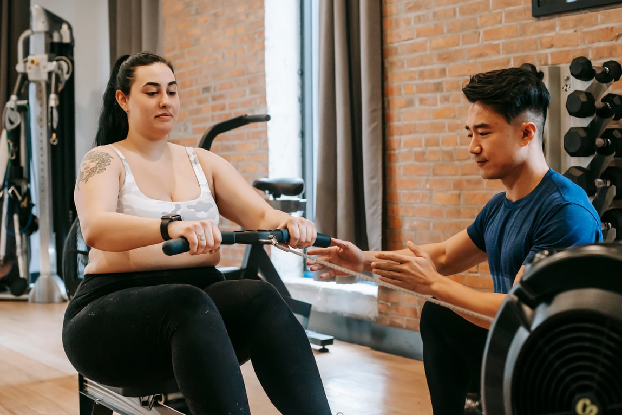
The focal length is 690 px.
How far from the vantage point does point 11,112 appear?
15.0 ft

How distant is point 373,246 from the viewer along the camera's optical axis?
3.18 meters

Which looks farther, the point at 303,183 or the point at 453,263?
the point at 303,183

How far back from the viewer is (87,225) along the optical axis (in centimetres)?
155

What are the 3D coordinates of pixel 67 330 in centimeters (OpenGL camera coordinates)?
(-56, -28, -158)

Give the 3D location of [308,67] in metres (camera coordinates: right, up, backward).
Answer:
(-0.01, 0.80, -3.96)

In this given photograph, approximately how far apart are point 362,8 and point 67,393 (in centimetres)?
207

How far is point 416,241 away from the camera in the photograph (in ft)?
10.2

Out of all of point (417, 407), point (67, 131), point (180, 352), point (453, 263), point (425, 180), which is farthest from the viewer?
point (67, 131)

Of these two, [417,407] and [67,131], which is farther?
[67,131]

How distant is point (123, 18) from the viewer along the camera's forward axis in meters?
4.80

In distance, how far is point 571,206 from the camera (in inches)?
54.4

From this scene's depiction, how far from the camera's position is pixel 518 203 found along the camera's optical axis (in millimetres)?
1523

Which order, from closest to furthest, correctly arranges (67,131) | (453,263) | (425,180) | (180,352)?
(180,352), (453,263), (425,180), (67,131)

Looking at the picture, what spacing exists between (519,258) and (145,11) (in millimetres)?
3793

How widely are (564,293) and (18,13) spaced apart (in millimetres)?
4757

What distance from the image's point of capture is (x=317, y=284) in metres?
3.62

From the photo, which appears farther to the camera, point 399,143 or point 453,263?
point 399,143

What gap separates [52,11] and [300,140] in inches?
91.9

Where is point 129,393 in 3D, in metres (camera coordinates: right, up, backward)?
(-0.41, -0.41, -1.54)

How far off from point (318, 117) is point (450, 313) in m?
2.09

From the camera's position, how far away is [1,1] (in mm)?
4687

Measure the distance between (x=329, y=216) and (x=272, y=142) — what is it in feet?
2.21
